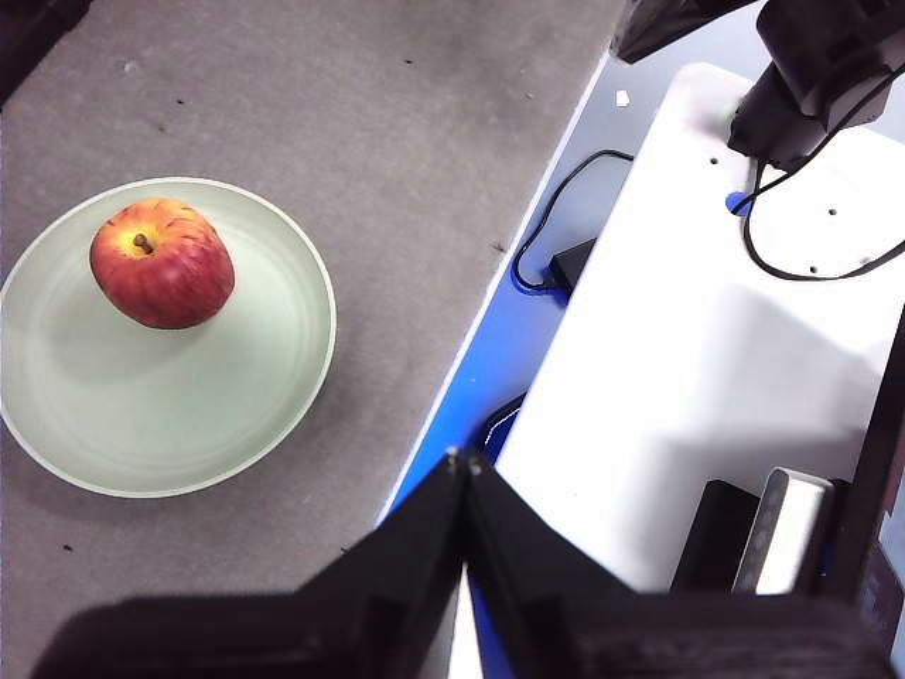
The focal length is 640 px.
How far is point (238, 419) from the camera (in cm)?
38.7
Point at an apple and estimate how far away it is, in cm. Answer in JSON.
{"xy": [163, 263], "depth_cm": 33.2}
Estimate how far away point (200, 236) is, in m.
0.347
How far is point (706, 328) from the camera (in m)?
0.435
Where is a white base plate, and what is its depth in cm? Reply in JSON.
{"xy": [707, 368], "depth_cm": 42.8}
